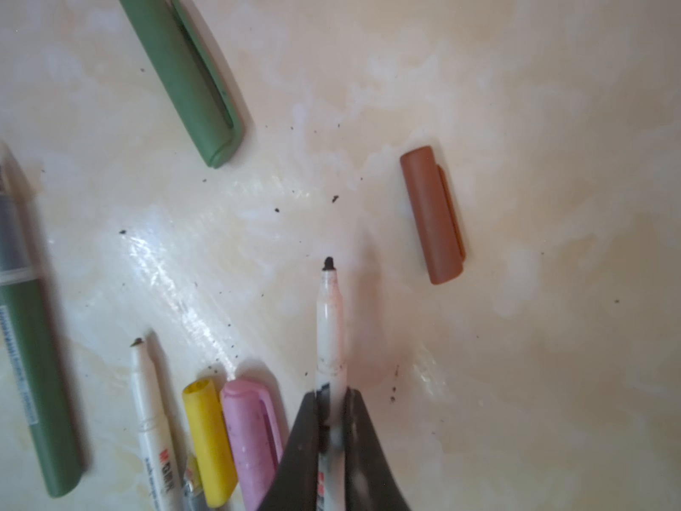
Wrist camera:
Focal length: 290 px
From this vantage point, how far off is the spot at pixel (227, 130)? Around 9.2 cm.
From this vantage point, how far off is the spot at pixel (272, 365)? Around 11.2 cm.
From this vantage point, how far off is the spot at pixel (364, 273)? Around 10.7 cm.
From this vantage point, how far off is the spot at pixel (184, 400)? Around 10.4 cm.
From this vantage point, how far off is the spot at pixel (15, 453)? Around 11.8 cm.
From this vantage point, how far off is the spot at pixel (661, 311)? Around 10.9 cm.
